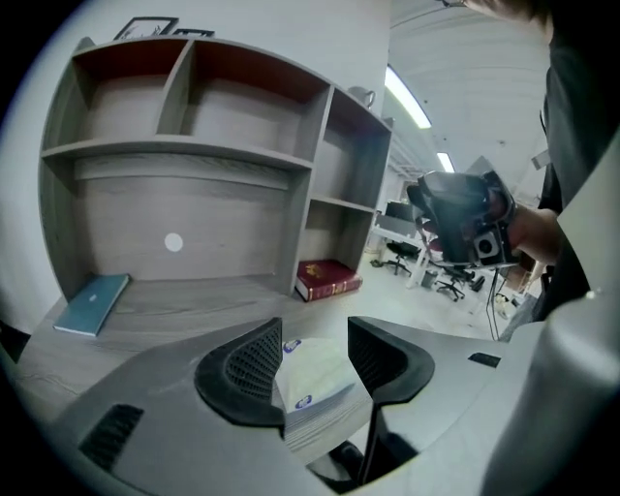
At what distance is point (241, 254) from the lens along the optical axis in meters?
0.401

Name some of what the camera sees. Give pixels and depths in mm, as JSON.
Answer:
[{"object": "pack", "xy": [315, 373], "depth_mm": 162}]

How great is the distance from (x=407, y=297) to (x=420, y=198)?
227.4 centimetres

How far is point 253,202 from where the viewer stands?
1.210 feet

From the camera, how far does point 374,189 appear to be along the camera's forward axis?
0.443 metres

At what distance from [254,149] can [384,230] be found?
2.612 metres

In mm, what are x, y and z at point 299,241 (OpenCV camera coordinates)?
(-31, -13, 343)

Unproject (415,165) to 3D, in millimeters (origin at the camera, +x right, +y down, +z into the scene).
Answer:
(2923, -2355, 3367)

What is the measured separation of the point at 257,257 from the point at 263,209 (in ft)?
0.476

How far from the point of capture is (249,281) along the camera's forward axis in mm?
408

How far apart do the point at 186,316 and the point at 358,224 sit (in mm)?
554

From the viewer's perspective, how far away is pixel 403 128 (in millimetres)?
2100

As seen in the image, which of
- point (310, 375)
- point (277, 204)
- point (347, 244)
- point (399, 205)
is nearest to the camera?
point (310, 375)

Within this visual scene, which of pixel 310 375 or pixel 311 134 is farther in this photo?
pixel 311 134

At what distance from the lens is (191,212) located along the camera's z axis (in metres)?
0.294

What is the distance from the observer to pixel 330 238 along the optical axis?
1.822 feet

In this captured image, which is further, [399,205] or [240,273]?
[399,205]

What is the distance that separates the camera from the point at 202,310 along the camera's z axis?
265 mm
